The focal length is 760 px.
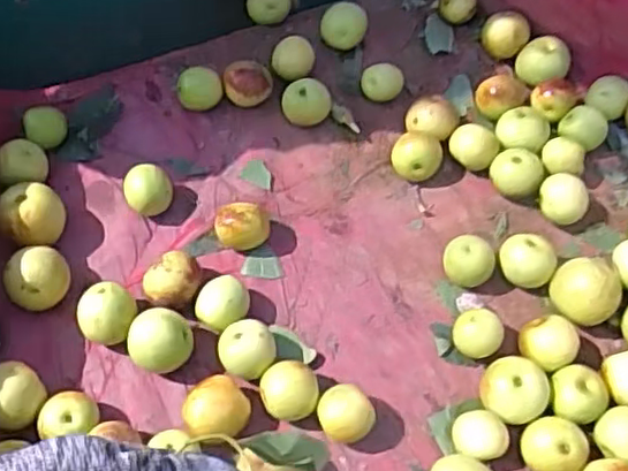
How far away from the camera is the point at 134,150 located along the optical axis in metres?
0.527

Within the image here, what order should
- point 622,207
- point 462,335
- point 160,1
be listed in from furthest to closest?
1. point 160,1
2. point 622,207
3. point 462,335

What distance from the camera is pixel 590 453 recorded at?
41.7cm

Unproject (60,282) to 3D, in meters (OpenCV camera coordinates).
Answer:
(-0.150, 0.028, 0.440)

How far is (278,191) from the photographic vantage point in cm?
50.4

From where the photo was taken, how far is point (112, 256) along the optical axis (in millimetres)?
480

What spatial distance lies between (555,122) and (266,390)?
269mm

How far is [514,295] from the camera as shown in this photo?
474mm

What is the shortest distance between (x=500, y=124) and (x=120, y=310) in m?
0.276

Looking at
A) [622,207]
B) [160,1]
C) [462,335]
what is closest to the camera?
[462,335]

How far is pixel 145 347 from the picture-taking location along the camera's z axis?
0.423 m

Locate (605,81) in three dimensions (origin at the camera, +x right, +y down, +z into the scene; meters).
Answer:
(0.192, -0.102, 0.513)

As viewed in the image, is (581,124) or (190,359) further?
(581,124)

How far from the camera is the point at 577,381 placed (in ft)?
1.385

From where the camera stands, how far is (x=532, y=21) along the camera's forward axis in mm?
531

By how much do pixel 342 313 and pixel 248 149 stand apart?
0.136 meters

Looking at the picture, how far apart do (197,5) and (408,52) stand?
0.170 metres

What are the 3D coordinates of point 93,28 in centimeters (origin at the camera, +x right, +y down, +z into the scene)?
(-17.2, -16.2, 57.8)

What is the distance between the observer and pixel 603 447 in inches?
16.26

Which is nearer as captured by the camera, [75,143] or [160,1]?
[75,143]

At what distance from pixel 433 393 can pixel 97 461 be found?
0.233 m

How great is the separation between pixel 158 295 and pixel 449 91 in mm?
250

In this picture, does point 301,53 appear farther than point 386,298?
Yes
